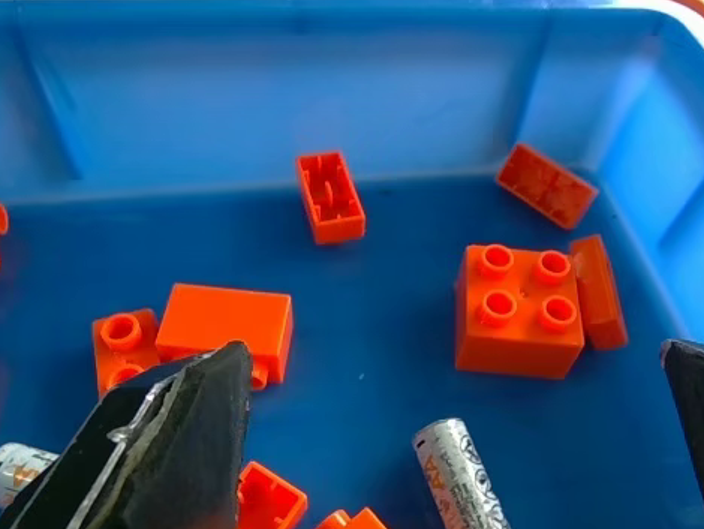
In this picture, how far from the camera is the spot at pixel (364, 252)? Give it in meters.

About 0.183 meters.

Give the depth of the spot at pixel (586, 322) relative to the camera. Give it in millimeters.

The depth is 155 millimeters.

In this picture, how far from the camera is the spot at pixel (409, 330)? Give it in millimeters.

It's 168 millimeters away.

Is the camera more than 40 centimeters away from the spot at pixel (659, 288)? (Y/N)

N

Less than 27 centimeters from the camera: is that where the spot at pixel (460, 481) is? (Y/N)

Y

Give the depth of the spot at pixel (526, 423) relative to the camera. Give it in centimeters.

15.1 centimeters.

